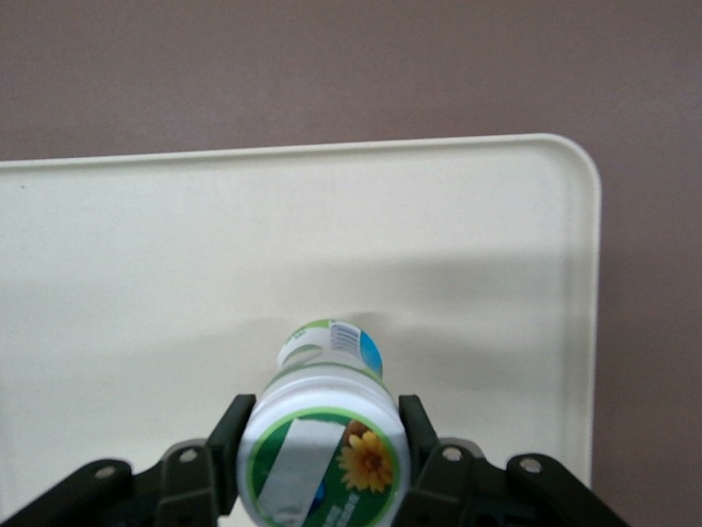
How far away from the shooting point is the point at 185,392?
0.863 ft

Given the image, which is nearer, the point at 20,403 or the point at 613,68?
the point at 613,68

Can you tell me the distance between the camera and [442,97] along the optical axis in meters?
0.240

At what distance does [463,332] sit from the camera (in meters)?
0.257

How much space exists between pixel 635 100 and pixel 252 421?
0.264 meters

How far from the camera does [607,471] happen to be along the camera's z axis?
272 mm

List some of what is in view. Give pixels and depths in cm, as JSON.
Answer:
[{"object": "tray", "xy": [133, 275], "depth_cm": 25.3}, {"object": "green gum", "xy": [324, 433], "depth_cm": 12.5}]

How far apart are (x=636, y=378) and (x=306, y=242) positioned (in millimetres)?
223

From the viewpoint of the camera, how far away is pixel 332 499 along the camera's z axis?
0.418 ft

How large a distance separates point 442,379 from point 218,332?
14.1 cm

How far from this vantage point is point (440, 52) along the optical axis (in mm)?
237

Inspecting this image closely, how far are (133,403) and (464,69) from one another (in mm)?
284

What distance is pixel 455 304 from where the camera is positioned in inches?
10.03

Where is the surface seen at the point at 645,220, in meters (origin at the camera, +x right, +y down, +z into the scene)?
(0.173, -0.026, 0.250)

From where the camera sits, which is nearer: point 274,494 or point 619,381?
point 274,494

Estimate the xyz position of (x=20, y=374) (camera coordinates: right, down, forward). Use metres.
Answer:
(-0.210, 0.069, 0.262)

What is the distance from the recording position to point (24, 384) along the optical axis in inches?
10.34

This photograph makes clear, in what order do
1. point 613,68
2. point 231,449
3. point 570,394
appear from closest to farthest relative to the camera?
point 231,449, point 613,68, point 570,394
